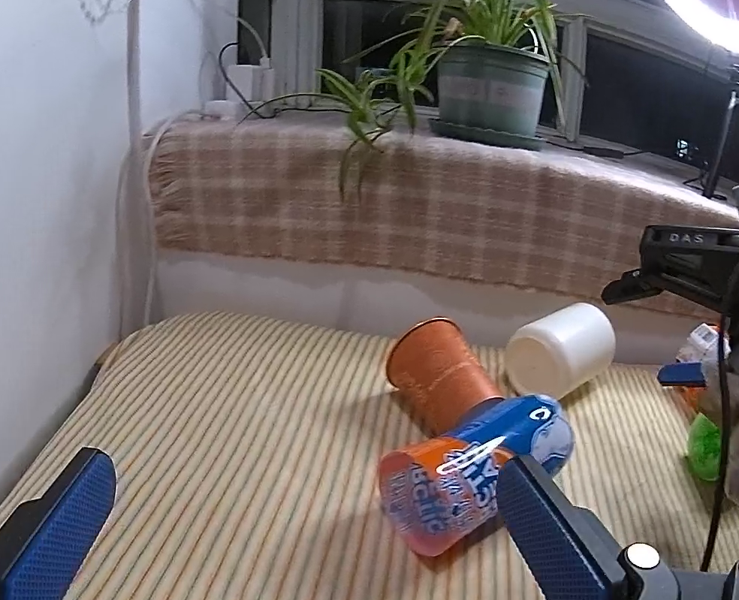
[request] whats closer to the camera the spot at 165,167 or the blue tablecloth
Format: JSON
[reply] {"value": null}
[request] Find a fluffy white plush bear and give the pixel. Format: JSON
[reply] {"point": null}
[request] Can you see the white cup? Format: JSON
[reply] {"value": true}
[request] The spot at 450,168 to the spot at 423,176, how far in inches? Format: JSON
[reply] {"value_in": 1.0}
[request] So how far away from us is the potted plant at 488,83 in this picture in inches? Format: JSON
[reply] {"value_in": 18.4}
